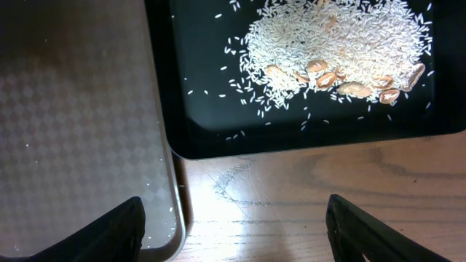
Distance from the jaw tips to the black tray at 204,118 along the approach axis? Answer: The black tray at 204,118 is 166 mm ahead.
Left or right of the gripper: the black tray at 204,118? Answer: I'd say left.
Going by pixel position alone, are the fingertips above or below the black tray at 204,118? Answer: The fingertips appear below the black tray at 204,118 in the frame.
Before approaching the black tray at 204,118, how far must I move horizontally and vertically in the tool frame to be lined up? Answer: The gripper should go 29 mm left and 24 mm down.
